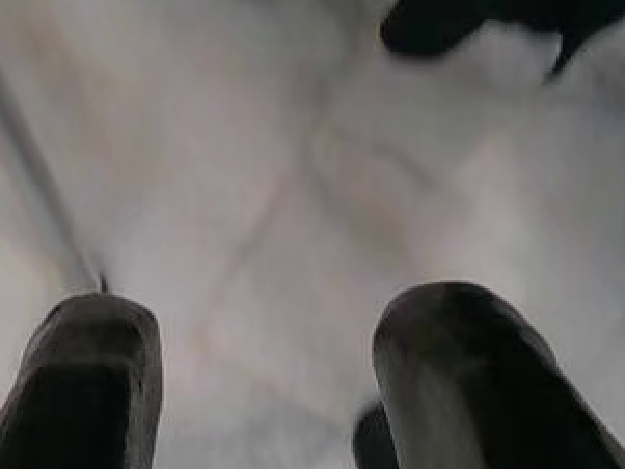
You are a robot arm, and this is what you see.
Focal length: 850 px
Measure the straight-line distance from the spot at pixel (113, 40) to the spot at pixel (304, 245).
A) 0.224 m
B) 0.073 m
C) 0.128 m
A
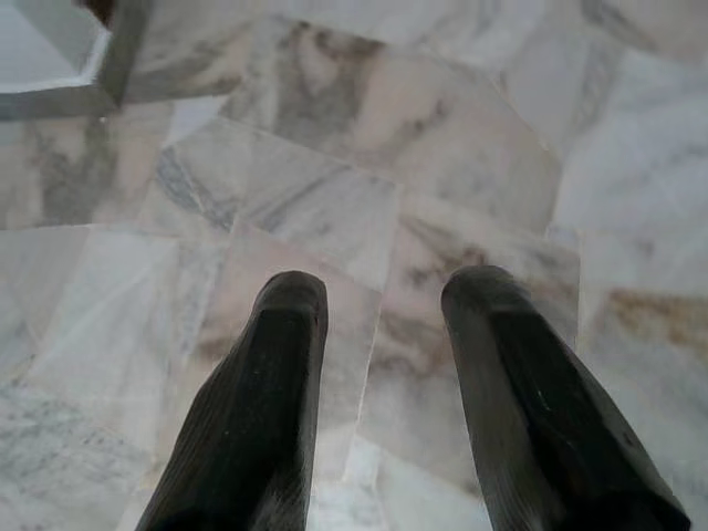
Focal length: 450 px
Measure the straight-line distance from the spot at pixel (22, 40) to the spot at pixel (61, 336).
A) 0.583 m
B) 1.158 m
A
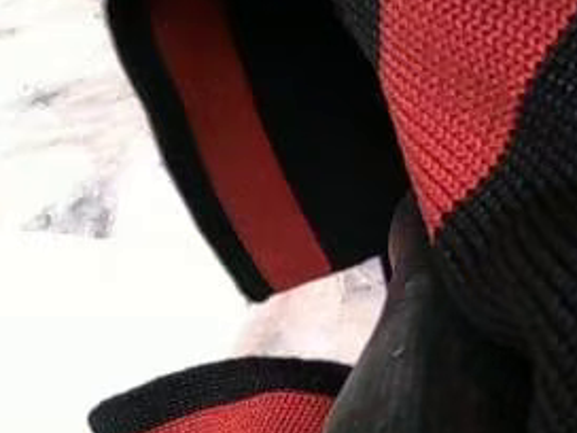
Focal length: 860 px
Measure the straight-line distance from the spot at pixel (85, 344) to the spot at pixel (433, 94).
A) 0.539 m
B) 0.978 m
B
